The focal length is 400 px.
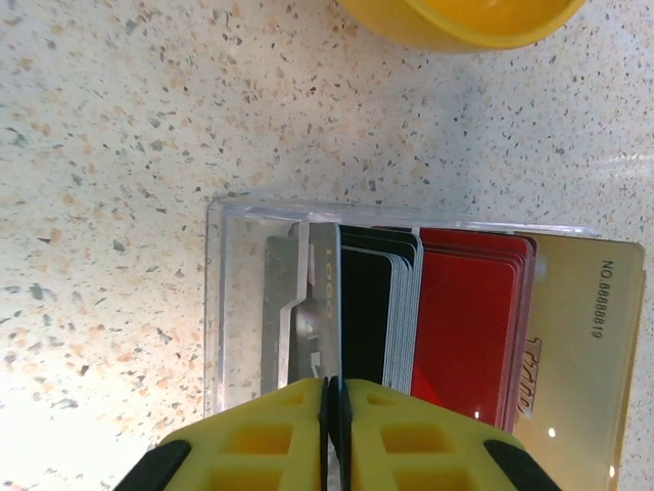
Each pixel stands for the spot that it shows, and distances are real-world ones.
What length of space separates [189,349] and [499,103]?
0.177 meters

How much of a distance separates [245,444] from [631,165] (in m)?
0.283

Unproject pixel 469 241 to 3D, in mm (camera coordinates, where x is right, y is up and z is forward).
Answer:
(45, 2, 127)

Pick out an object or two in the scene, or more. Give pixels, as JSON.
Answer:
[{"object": "yellow bowl", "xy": [460, 20]}, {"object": "clear card box", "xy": [240, 307]}]

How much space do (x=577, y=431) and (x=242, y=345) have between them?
0.120 m

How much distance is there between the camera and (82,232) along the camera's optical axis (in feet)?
0.409

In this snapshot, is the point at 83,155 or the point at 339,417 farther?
the point at 83,155

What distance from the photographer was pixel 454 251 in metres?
0.128

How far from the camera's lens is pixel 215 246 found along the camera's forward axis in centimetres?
14.3

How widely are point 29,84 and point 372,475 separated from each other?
134 millimetres

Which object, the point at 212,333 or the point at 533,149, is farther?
the point at 533,149

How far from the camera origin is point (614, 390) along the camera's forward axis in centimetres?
12.6

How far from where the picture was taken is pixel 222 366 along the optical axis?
0.151m

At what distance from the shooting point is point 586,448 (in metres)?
0.132

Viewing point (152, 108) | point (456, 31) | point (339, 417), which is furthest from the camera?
point (152, 108)

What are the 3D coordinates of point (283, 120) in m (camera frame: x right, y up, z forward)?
(-0.017, 0.048, 0.147)

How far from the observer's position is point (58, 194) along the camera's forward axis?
0.121 metres

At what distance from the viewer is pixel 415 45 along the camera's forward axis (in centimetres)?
12.3
